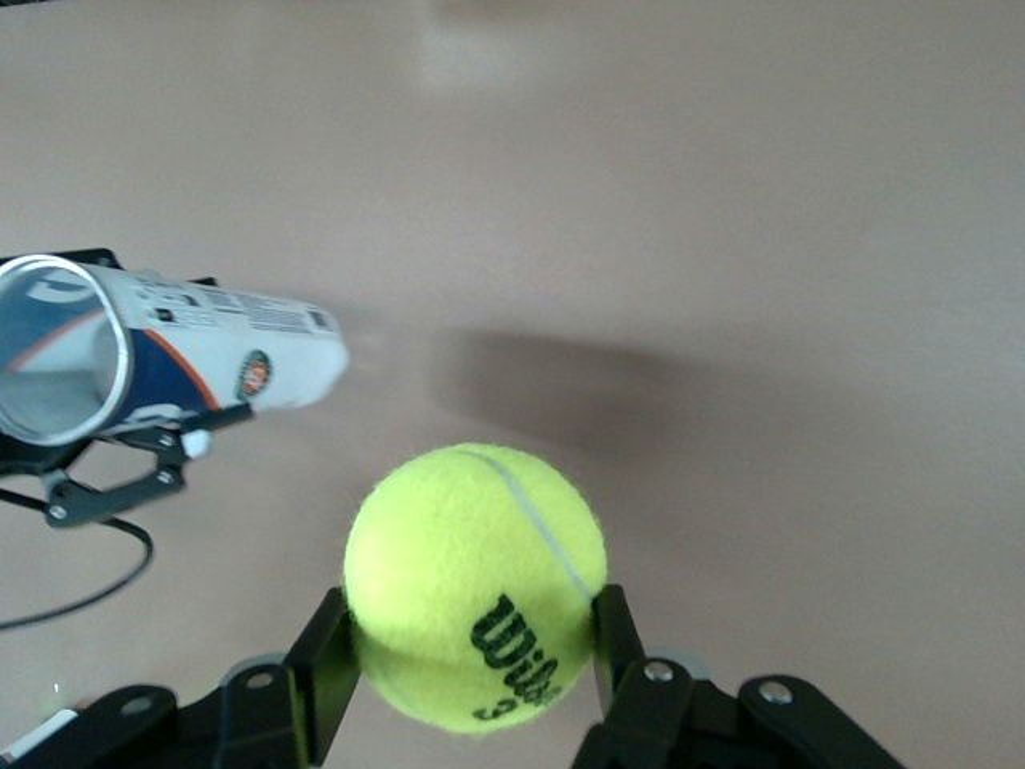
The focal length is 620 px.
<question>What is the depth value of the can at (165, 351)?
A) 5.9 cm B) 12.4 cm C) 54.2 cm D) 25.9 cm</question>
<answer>D) 25.9 cm</answer>
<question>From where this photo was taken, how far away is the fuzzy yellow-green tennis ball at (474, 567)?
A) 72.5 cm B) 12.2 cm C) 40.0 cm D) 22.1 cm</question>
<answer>B) 12.2 cm</answer>
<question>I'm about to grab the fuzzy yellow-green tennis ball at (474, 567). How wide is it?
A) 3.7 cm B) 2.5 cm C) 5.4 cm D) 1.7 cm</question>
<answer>C) 5.4 cm</answer>
